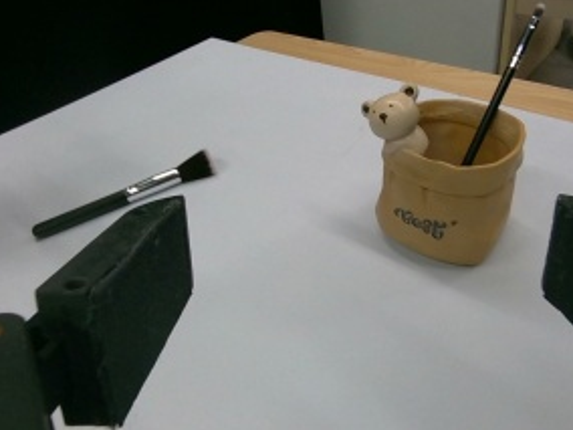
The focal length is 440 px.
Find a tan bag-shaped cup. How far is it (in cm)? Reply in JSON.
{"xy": [446, 194], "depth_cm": 23.4}
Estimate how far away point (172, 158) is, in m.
0.41
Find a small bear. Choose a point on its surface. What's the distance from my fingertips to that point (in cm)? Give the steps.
Where the fingertips would meet: at (362, 215), depth ≈ 11.2 cm
Small bear: at (390, 124), depth ≈ 22.9 cm
Forward = object depth - fingertip depth = 22.9 - 11.2 = 11.7 cm
Right of the fingertips ≈ 2.4 cm
Down from the fingertips ≈ -4.1 cm
Distance = sqrt(forward^2 + right^2 + down^2) = sqrt(11.7^2 + 2.4^2 + (-4.1)^2) = 12.6 cm
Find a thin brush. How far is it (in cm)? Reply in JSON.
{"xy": [505, 73], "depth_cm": 25.1}
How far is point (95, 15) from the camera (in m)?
1.20
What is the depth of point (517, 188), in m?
0.32
